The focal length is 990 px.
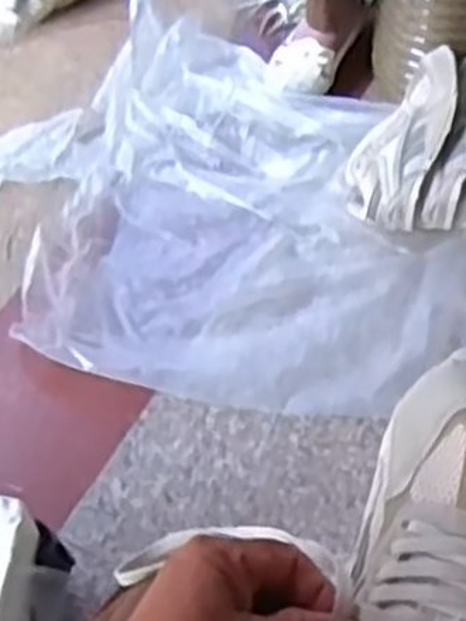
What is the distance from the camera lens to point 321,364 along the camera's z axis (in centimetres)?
105.1

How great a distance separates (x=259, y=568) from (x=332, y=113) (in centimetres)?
88.1

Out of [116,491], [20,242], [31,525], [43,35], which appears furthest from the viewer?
[43,35]

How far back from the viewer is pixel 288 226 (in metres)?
1.161

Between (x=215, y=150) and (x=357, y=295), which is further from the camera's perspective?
(x=215, y=150)

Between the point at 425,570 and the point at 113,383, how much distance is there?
2.159 feet

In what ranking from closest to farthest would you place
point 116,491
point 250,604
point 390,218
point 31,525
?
point 250,604
point 31,525
point 116,491
point 390,218

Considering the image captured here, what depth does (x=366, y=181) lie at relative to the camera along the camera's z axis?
3.598 feet

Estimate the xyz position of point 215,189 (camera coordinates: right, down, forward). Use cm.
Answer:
(-2.0, -14.4, 119.5)

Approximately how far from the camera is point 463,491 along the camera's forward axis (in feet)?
1.474

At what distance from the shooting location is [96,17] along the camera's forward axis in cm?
149.9

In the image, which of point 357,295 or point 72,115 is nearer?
point 357,295

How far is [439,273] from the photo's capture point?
110.8cm

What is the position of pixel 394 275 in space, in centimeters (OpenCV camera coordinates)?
(18.3, -3.9, 111.2)

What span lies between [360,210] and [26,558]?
53.3cm

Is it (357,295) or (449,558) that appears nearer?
(449,558)

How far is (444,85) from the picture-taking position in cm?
108.9

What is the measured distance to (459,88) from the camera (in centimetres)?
110.0

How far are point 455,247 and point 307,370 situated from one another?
0.233 m

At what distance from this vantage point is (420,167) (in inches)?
42.36

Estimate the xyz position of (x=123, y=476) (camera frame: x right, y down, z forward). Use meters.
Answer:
(-0.107, 0.164, 0.992)

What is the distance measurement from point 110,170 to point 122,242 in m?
0.099

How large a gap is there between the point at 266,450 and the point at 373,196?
0.307 m
